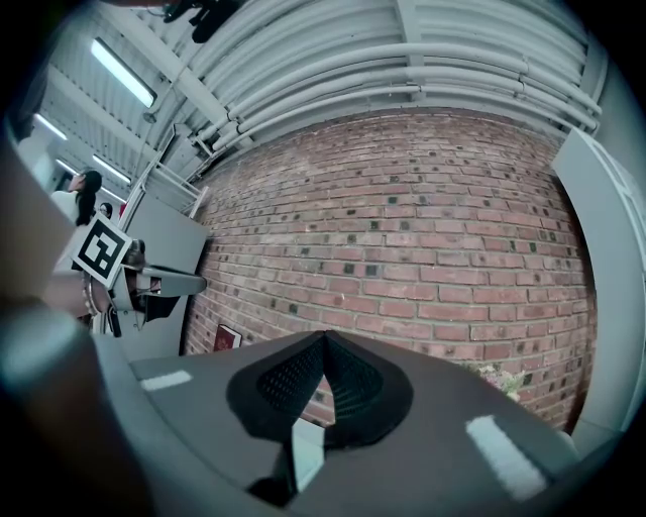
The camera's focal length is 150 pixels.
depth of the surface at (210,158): 1.405 m
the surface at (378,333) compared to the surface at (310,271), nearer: The surface at (378,333)
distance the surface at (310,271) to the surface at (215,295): 0.638 m
